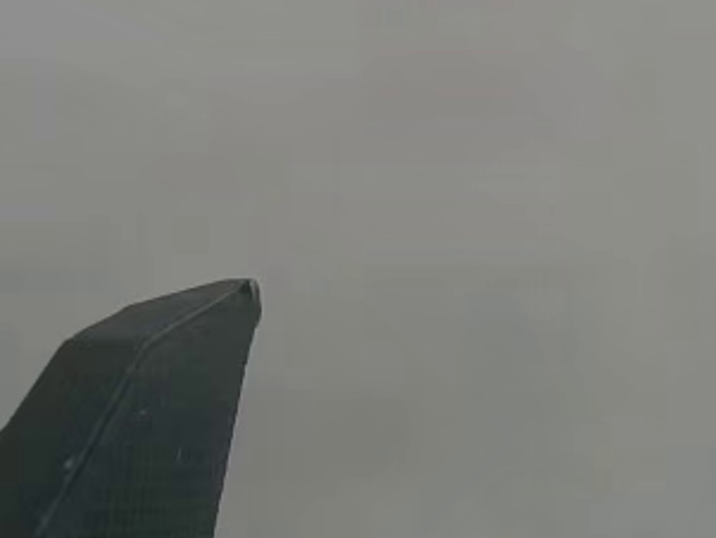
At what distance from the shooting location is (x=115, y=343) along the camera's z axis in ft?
0.25

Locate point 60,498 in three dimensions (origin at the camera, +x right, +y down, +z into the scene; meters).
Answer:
(-0.019, 0.015, 0.064)

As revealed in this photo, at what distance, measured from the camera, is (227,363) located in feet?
0.31

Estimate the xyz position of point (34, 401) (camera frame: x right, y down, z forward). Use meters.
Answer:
(-0.023, 0.010, 0.072)

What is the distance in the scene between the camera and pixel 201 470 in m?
0.09

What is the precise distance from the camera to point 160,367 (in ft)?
0.26

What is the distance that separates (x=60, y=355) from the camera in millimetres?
77

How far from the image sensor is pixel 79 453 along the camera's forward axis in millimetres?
67

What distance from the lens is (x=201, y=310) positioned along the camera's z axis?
3.47 inches

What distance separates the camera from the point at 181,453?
81mm

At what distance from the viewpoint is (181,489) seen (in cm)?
8.1
